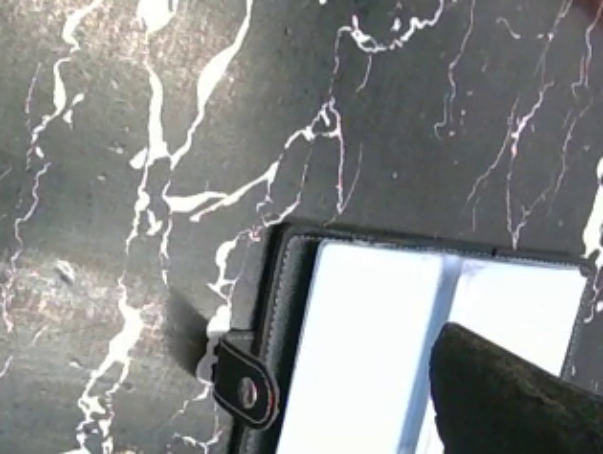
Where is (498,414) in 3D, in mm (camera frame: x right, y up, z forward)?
(30, -29, 118)

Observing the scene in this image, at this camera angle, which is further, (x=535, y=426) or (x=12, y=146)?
(x=12, y=146)

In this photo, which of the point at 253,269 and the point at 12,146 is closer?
the point at 12,146

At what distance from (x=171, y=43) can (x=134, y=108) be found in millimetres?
24

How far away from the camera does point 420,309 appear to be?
291mm

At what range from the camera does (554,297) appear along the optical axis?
12.89 inches

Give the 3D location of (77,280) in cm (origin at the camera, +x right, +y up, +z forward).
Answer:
(-7.2, -1.7, 23.4)

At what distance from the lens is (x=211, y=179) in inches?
9.87

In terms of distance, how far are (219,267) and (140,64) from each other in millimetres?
73

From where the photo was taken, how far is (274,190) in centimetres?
26.3

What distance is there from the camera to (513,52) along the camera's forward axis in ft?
0.997

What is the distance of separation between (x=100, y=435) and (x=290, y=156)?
4.57 inches

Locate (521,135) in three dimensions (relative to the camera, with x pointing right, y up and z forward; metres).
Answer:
(0.088, 0.037, 0.315)

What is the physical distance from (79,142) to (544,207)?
0.653ft

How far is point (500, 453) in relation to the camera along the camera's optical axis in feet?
0.384

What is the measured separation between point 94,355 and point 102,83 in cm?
8.8

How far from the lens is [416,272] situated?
288 millimetres

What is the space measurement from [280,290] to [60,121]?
96 mm

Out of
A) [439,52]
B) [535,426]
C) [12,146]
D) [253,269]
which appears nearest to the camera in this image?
[535,426]

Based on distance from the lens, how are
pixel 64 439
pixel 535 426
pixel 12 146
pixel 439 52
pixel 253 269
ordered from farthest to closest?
pixel 439 52 → pixel 253 269 → pixel 64 439 → pixel 12 146 → pixel 535 426

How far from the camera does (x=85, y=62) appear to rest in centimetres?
22.3

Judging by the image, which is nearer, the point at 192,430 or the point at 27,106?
the point at 27,106

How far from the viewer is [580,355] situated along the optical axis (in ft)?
1.179
